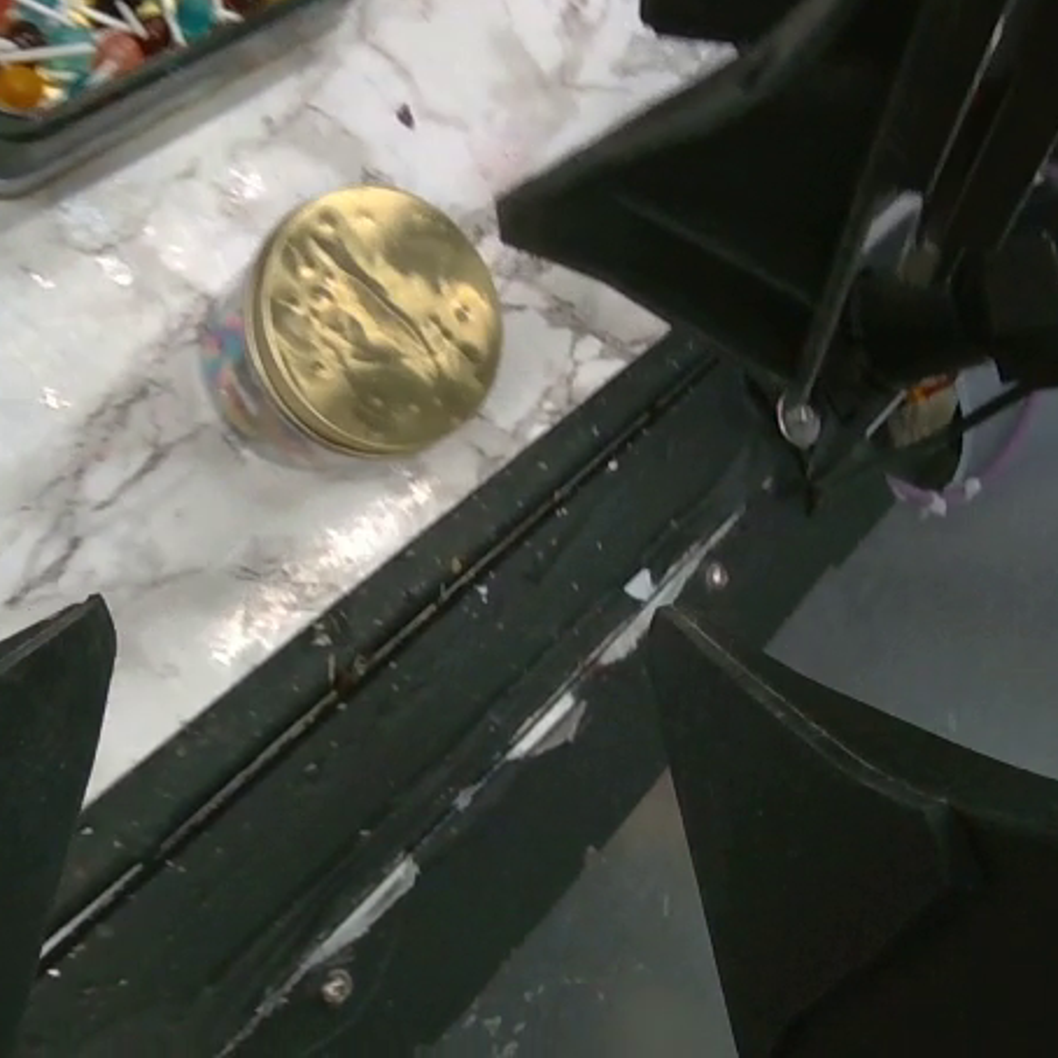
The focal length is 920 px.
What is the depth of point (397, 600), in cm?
35.1
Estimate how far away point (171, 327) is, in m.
0.316
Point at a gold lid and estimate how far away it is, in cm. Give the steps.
Position in the image: (371, 320)
Endpoints: (296, 208), (447, 435)
Apparent size = √((447 − 296)² + (435 − 208)²) = 273 px
Physical size ≈ 8.2 cm
Distance from the camera = focal length × physical size / apparent size = 920 × 8.2 / 273 = 27.6 cm
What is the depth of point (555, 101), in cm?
40.9
